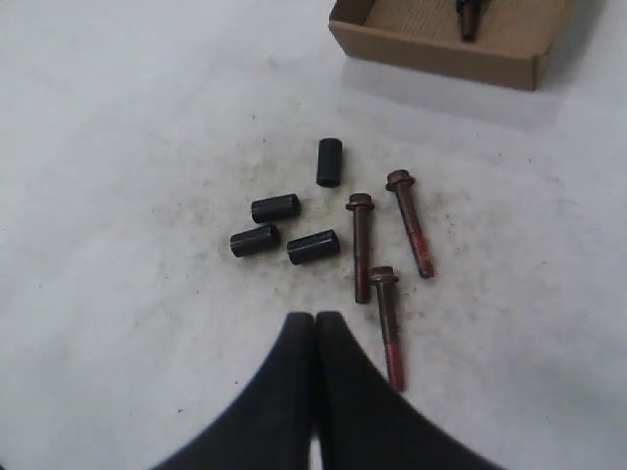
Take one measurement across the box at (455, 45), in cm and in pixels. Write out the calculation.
Actual size ≈ 15.3 cm
Endpoints: (340, 45), (551, 45)
Size in the image = 551 - 340 = 211 px
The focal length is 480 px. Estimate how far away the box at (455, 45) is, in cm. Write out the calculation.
Depth = focal length * actual size / size in the image = 480 * 15.3 / 211 = 34.8 cm
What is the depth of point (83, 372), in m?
0.39
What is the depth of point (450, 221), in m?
0.32
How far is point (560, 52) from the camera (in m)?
0.33
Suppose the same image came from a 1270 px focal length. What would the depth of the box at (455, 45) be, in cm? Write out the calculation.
Depth = focal length * actual size / size in the image = 1270 * 15.3 / 211 = 92.1 cm
